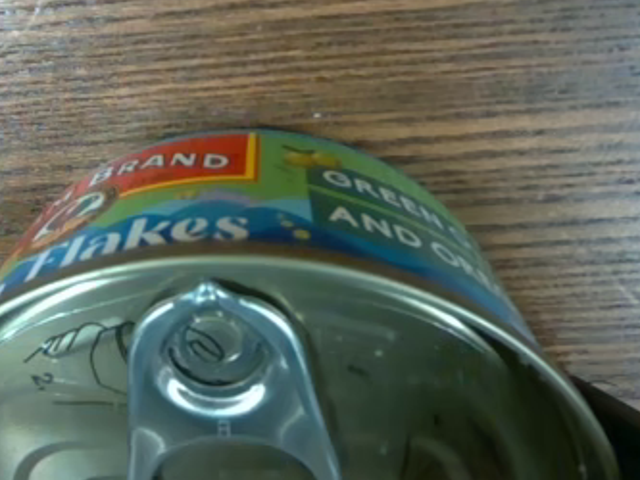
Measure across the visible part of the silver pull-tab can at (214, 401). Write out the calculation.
Physical size ≈ 1.9 cm
Edges: (129, 401), (318, 401)
Size in the image = 318 - 129 = 189 px
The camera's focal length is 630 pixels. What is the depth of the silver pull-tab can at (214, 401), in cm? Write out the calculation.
Depth = focal length * physical size / size in the image = 630 * 1.9 / 189 = 6.3 cm
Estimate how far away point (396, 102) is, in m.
0.077
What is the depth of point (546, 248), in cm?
8.4
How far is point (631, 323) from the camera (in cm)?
8.9
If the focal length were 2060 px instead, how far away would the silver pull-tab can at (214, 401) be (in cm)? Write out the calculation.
Depth = focal length * physical size / size in the image = 2060 * 1.9 / 189 = 20.7 cm
